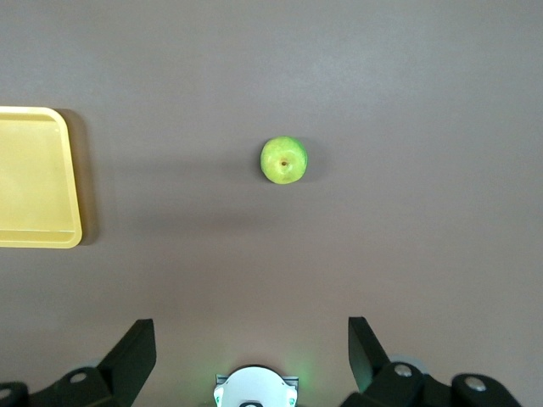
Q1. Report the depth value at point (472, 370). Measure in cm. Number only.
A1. 71.8

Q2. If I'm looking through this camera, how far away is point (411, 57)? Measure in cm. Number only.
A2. 54.9

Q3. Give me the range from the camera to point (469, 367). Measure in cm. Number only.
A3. 71.6

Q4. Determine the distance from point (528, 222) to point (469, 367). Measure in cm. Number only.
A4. 34.3

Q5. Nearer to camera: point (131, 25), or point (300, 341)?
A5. point (131, 25)

